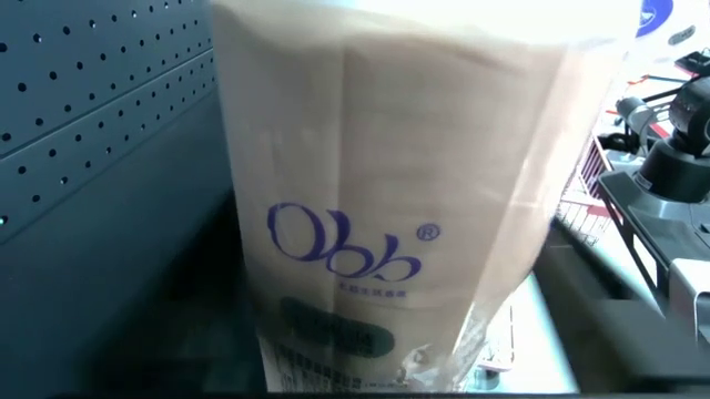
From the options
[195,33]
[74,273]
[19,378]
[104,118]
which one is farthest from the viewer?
[195,33]

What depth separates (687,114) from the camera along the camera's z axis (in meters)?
0.465

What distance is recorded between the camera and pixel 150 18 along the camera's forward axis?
0.364 meters

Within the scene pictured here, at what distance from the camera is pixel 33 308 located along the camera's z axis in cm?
22.3

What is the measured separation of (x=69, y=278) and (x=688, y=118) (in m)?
0.679

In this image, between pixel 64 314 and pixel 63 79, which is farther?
pixel 63 79

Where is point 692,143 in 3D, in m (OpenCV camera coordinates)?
(0.439, -0.080, 0.469)

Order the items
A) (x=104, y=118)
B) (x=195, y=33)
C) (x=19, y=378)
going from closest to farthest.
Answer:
(x=19, y=378)
(x=104, y=118)
(x=195, y=33)

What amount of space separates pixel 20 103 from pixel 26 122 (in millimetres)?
13

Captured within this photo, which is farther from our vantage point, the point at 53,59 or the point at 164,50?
the point at 164,50

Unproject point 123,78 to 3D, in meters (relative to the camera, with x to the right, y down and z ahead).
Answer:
(-0.217, -0.119, 0.339)

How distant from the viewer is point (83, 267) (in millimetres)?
252

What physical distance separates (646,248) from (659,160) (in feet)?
0.469

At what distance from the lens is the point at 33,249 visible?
0.252 metres

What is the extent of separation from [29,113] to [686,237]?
2.243ft

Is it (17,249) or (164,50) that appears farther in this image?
(164,50)

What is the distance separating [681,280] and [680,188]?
16.5 centimetres

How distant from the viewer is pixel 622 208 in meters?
0.502

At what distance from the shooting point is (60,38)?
277 mm

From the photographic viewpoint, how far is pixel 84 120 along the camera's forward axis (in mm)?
305

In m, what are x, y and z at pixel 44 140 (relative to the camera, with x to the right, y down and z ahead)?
(-0.233, -0.049, 0.272)

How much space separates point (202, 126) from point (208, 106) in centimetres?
4.7

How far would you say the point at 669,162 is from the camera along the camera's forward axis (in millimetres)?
493
